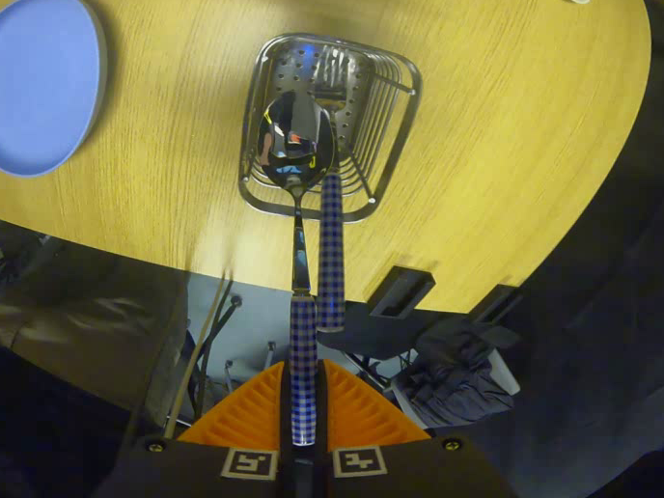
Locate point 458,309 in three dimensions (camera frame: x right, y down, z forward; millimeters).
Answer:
(189, 102, 435)

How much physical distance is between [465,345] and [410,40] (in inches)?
28.16

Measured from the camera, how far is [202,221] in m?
0.28

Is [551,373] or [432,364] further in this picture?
[432,364]

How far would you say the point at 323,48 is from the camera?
178mm

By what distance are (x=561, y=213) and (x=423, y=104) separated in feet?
0.80

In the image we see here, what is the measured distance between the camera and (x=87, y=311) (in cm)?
38.3

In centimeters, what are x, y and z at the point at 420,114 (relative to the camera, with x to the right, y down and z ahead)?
(7.2, -12.1, 22.3)

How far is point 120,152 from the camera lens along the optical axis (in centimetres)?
21.8

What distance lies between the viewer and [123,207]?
0.842ft

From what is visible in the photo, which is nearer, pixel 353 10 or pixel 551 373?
pixel 353 10

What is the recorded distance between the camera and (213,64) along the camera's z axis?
0.590 ft

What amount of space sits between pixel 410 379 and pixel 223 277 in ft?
1.90

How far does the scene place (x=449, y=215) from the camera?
0.30 meters

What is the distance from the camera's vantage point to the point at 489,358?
0.62m

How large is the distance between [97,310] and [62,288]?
0.10m

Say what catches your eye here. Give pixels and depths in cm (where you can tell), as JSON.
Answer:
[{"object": "spoon", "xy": [295, 141], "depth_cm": 14.4}, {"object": "blue plate", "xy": [34, 83]}, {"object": "wire cutlery holder", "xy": [401, 88]}, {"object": "fork", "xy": [331, 247], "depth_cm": 14.1}]

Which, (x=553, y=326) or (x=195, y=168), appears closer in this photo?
(x=195, y=168)
